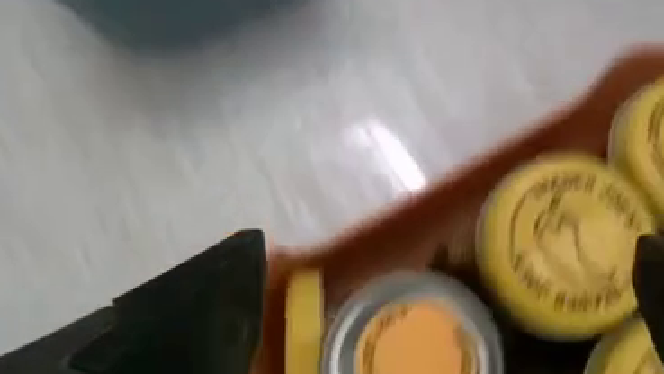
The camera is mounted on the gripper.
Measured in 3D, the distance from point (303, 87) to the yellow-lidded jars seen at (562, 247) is 7 inches.
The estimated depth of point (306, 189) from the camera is 11 inches.
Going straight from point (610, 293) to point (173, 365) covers 5 inches.
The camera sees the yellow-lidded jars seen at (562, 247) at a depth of 6 inches.
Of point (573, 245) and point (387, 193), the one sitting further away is point (387, 193).
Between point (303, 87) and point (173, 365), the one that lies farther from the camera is point (303, 87).
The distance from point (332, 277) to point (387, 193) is 2 inches.
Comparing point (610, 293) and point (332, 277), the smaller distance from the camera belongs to point (610, 293).
